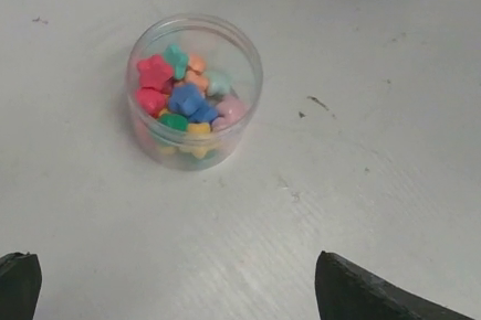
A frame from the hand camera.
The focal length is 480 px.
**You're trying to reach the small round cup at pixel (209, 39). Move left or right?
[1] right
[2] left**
1

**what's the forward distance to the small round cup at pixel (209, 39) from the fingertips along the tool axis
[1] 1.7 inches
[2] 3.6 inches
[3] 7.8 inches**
3

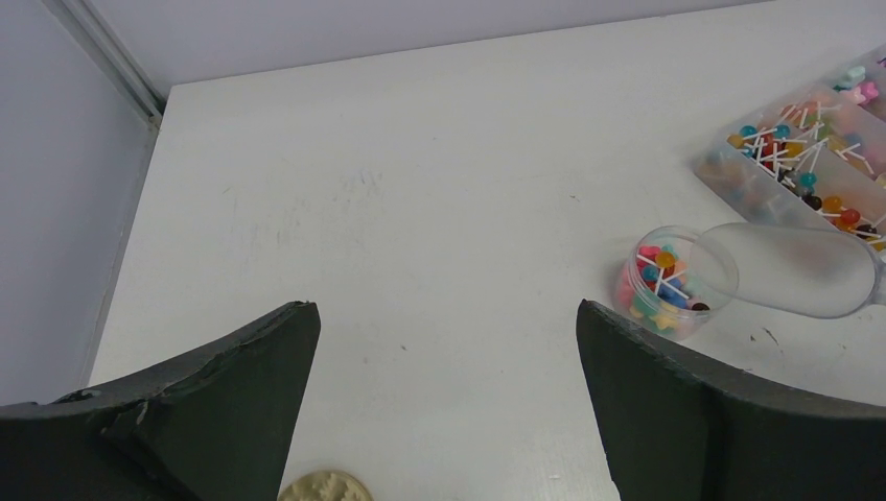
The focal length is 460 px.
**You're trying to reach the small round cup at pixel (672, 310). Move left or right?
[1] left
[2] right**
2

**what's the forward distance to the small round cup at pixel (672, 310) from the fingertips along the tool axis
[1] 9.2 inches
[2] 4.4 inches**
2

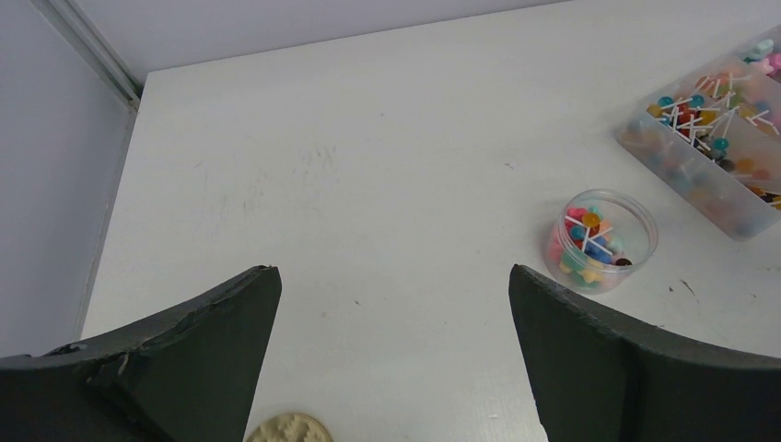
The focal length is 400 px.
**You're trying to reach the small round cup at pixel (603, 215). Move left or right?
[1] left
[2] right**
2

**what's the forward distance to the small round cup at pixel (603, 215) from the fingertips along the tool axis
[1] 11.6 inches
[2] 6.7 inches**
2

